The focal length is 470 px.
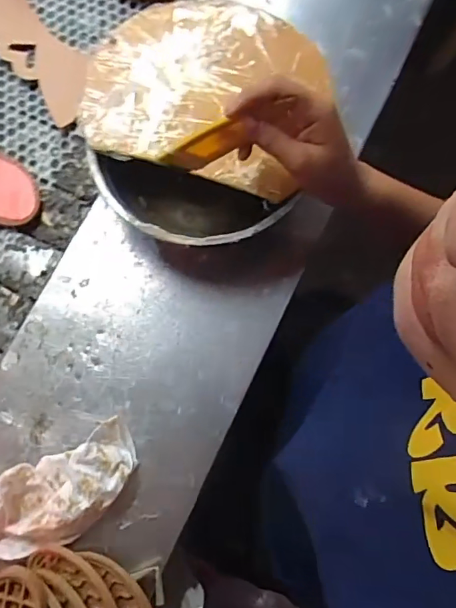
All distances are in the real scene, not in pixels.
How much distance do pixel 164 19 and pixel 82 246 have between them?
24.3cm

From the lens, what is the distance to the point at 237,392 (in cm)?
46.2

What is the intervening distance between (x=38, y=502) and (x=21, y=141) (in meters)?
0.409

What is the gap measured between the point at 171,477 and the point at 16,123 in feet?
1.481

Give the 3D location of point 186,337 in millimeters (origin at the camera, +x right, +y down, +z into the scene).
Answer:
(-43, 35, 476)

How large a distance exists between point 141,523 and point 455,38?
5.289 ft

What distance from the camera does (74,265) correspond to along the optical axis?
1.621 feet

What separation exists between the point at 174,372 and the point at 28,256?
0.711 ft

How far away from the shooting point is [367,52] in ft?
1.914

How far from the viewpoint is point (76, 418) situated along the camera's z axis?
1.482 ft

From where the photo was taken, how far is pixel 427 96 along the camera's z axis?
1.617 m

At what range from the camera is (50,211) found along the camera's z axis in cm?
54.3

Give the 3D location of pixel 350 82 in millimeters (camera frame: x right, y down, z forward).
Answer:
(141, -255, 567)

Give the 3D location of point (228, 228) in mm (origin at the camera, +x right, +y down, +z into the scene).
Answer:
(0, -80, 508)

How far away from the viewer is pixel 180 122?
461mm

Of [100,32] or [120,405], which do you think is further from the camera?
[100,32]

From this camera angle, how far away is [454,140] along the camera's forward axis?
1.777 meters

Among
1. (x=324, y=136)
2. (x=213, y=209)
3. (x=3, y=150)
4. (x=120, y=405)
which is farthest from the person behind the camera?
(x=3, y=150)

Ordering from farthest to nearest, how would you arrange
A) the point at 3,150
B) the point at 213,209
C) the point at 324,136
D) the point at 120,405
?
the point at 3,150
the point at 213,209
the point at 120,405
the point at 324,136

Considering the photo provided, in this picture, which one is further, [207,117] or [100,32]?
[100,32]

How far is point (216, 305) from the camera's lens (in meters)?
0.488

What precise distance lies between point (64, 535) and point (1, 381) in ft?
0.527

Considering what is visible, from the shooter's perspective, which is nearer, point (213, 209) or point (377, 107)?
point (213, 209)
